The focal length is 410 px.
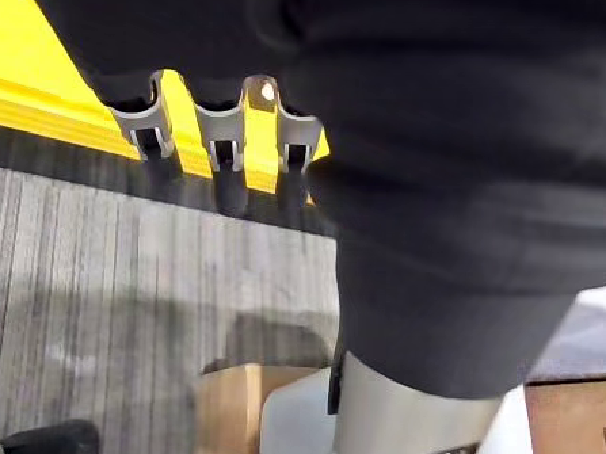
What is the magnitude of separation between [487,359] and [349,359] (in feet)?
0.087

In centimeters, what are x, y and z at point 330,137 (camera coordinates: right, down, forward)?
(0.4, -1.4, 6.8)

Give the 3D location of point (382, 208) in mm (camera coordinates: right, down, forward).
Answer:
(12, -3, 62)

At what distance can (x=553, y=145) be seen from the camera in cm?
5.1

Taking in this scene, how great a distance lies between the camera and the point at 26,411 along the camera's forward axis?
488 mm

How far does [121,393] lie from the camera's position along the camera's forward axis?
1.769 ft

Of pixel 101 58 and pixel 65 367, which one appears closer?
pixel 101 58

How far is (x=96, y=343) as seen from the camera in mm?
547

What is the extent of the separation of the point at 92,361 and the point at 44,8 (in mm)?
560

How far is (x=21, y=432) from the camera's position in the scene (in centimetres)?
47.4

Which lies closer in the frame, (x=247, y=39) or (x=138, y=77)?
(x=247, y=39)

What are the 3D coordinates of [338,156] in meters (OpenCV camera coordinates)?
(0.006, -0.011, 0.068)

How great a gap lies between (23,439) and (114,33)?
1.842 feet

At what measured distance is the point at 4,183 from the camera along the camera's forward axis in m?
0.567

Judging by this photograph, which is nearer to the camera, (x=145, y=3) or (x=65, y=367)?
(x=145, y=3)

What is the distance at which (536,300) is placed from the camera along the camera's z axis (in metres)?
0.063

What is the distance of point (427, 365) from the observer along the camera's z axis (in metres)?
0.069

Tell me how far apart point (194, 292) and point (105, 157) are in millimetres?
244

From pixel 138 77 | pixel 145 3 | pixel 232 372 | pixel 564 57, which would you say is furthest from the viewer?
pixel 232 372

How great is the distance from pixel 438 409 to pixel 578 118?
0.173 feet

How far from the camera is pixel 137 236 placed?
620mm

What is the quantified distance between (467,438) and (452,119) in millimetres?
63

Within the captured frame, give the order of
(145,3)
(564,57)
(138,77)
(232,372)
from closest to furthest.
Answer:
(564,57) → (145,3) → (138,77) → (232,372)
